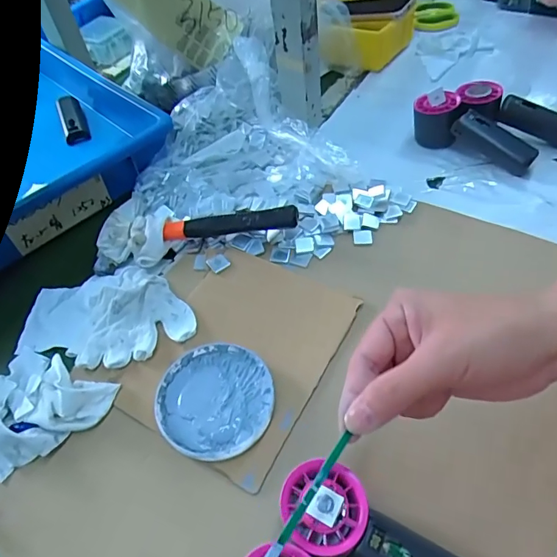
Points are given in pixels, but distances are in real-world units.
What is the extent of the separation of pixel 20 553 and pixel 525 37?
1008 millimetres

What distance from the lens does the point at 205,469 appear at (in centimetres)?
36.3

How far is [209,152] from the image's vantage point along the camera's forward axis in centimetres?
61.0

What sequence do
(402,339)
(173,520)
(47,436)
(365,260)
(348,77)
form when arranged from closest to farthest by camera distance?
1. (402,339)
2. (173,520)
3. (47,436)
4. (365,260)
5. (348,77)

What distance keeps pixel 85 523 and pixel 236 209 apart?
0.353m

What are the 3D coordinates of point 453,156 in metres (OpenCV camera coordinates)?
(0.228, -0.159, 0.583)

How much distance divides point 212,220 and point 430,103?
12.65 inches

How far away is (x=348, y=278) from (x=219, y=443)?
215 mm

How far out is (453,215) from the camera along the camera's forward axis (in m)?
0.520

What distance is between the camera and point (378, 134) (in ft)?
2.018

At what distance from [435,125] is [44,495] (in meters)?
0.573

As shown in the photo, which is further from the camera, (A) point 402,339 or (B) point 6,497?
(B) point 6,497

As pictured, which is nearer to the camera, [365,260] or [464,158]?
[365,260]

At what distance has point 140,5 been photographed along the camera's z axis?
0.634 meters

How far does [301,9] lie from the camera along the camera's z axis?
51.4cm

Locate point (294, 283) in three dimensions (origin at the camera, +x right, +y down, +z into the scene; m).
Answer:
(0.017, 0.005, 0.470)

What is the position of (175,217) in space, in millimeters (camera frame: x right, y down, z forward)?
(-124, -74, 542)

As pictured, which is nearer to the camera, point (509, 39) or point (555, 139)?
point (555, 139)

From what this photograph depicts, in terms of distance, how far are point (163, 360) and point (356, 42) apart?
609 mm

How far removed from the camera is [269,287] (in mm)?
466

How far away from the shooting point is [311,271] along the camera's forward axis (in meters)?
0.483

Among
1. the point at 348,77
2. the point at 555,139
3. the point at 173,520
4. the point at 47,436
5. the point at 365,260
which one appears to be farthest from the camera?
the point at 348,77

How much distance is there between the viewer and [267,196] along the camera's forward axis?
1.808ft
